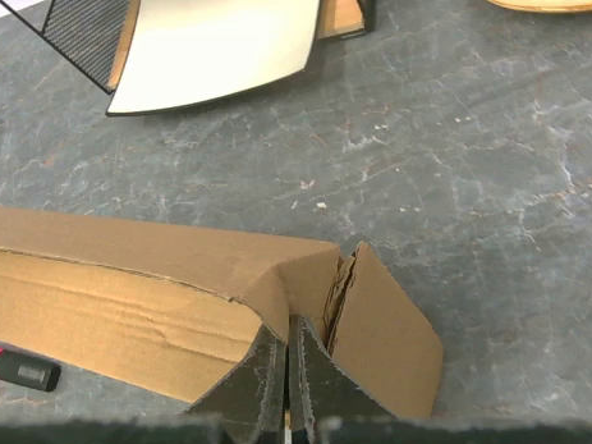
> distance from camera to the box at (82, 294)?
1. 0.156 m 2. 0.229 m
2. 0.229 m
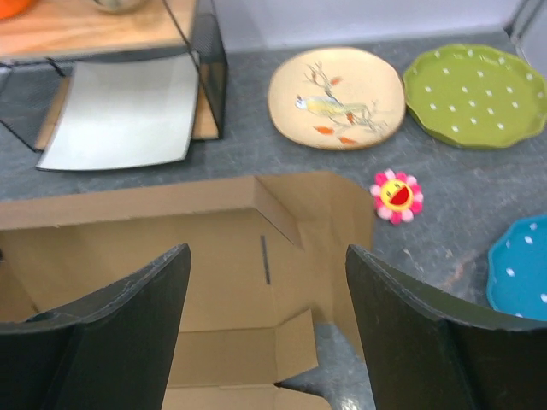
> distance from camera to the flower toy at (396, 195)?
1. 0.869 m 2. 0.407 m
2. 0.407 m
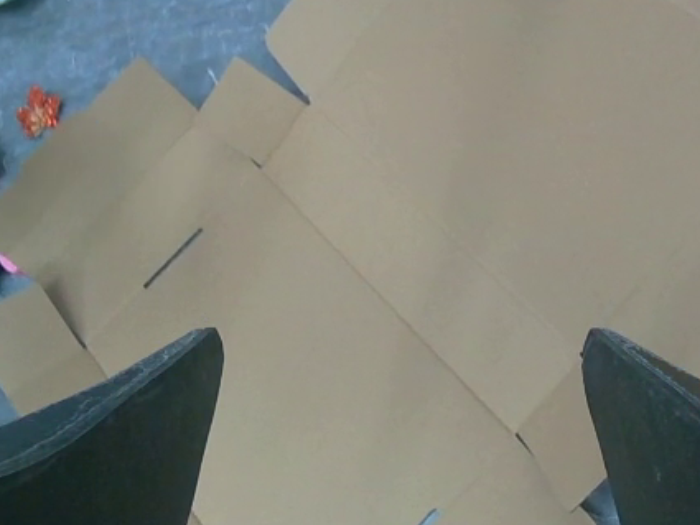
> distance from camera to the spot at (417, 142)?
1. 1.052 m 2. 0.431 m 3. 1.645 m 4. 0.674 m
2. 0.431 m
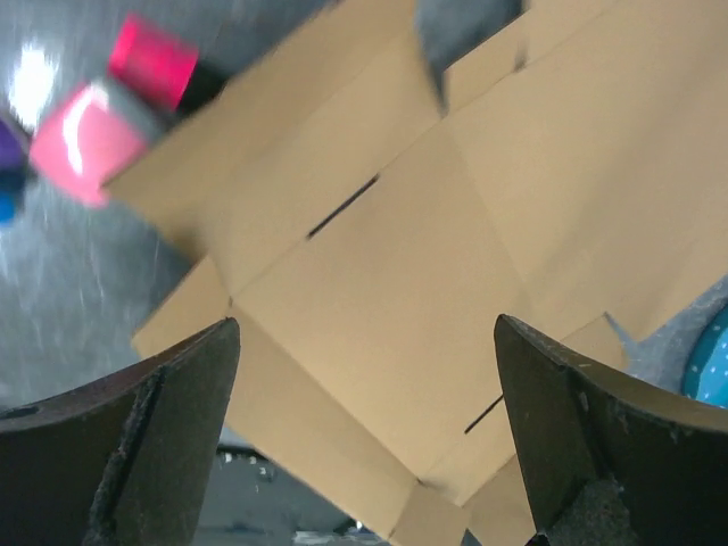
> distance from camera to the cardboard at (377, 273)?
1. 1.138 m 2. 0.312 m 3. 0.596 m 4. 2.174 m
2. 0.312 m
